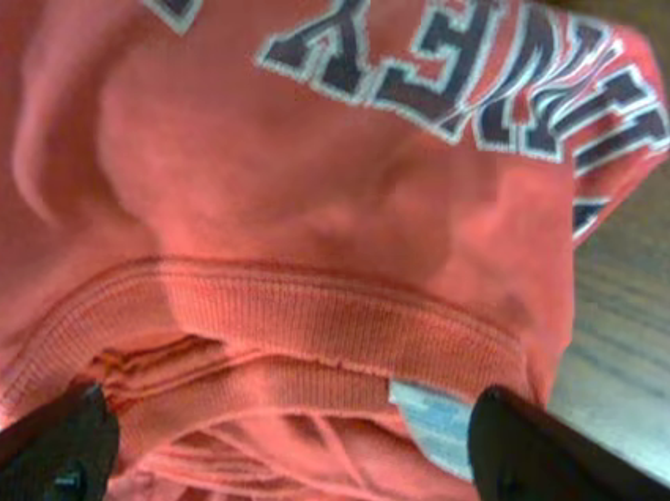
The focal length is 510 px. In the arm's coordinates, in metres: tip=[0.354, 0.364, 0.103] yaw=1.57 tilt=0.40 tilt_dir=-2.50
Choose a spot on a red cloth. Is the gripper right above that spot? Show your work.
Red cloth: pixel (205, 233)
Where the gripper would land: (326, 402)
Error right in the picture: about -0.026 m
Error up in the picture: about 0.043 m
Picture right, in the arm's axes = (cos(yaw), sin(yaw)) = (cos(1.57), sin(1.57)) = (0.001, 1.000)
Picture up, in the arm's axes = (-sin(yaw), cos(yaw)) = (-1.000, 0.001)
Move = error right * picture right + error up * picture up = -0.026 * (0.001, 1.000) + 0.043 * (-1.000, 0.001) = (-0.043, -0.026) m
Target = tip + move = (0.354, 0.364) + (-0.043, -0.026) = (0.311, 0.338) m
Length of the move = sqrt((-0.043)^2 + (-0.026)^2) = 0.050 m
Lined up (within 0.02 m)? 0.050 >= 0.02, so no
